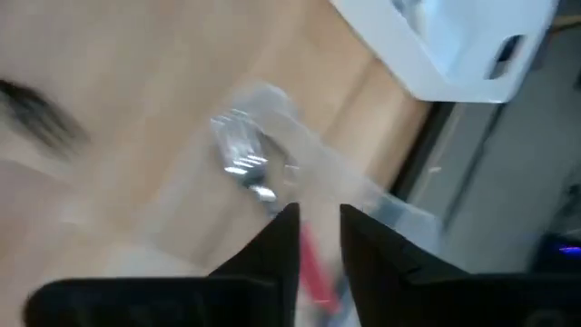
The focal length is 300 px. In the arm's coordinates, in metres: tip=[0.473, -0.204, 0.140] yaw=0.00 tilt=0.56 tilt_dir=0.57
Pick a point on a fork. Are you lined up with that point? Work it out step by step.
Fork: pixel (237, 133)
Where the gripper would land: (224, 176)
Error right in the picture: about 0.010 m
Error up in the picture: about 0.035 m
Picture right, in the arm's axes = (cos(yaw), sin(yaw)) = (cos(0.00), sin(0.00)) = (1.000, 0.000)
Picture up, in the arm's axes = (-sin(yaw), cos(yaw)) = (0.000, 1.000)
Move = error right * picture right + error up * picture up = 0.010 * (1.000, 0.000) + 0.035 * (0.000, 1.000) = (0.010, 0.035) m
New position = tip + move = (0.473, -0.204) + (0.010, 0.035) = (0.483, -0.169) m
Length of the move = sqrt(0.010^2 + 0.035^2) = 0.036 m
Lined up (within 0.02 m)? 0.036 >= 0.02, so no
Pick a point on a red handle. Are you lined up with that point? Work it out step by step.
Red handle: pixel (315, 280)
Where the gripper would land: (224, 176)
Error right in the picture: about 0.079 m
Error up in the picture: about -0.098 m
Picture right, in the arm's axes = (cos(yaw), sin(yaw)) = (cos(0.00), sin(0.00)) = (1.000, 0.000)
Picture up, in the arm's axes = (-sin(yaw), cos(yaw)) = (0.000, 1.000)
Move = error right * picture right + error up * picture up = 0.079 * (1.000, 0.000) + (-0.098) * (0.000, 1.000) = (0.079, -0.098) m
New position = tip + move = (0.473, -0.204) + (0.079, -0.098) = (0.552, -0.302) m
Length of the move = sqrt(0.079^2 + (-0.098)^2) = 0.126 m
Lined up (within 0.02 m)? 0.126 >= 0.02, so no
